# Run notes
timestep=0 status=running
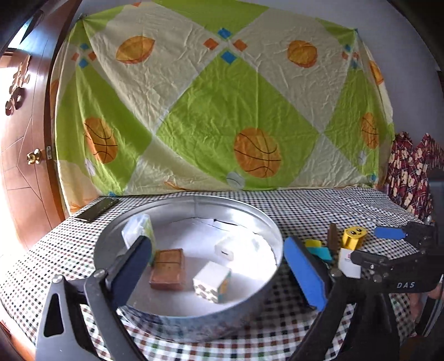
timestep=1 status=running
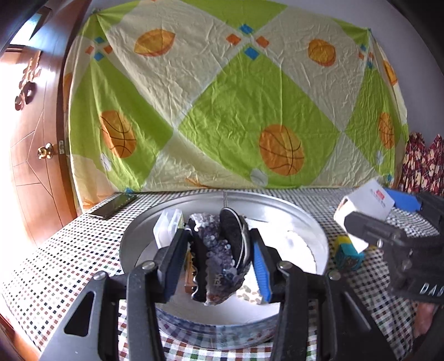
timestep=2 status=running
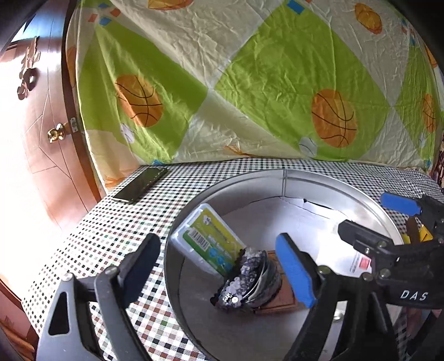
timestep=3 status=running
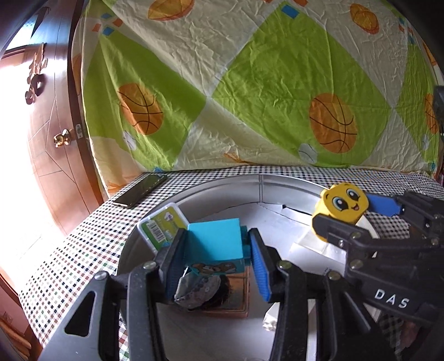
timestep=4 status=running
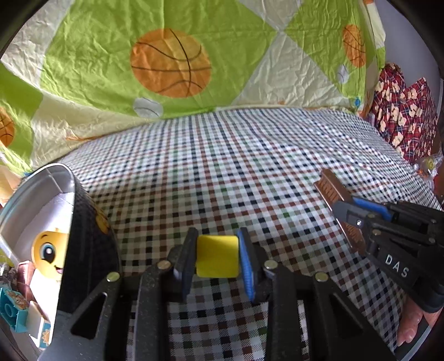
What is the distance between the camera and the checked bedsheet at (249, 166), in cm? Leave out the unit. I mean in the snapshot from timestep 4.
22.1

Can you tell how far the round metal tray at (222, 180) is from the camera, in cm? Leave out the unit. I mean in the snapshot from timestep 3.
26.5

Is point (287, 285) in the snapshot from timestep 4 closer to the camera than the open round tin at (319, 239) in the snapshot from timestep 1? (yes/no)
yes

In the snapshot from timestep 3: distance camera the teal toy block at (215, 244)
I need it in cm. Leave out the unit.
10.5

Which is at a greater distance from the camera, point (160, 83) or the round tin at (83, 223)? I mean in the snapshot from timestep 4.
point (160, 83)

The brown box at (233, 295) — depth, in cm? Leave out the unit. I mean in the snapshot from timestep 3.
13.7

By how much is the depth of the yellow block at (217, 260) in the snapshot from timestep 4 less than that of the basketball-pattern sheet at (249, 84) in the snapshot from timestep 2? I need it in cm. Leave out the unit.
21.9

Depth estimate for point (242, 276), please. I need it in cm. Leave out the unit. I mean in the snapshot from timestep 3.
15.4

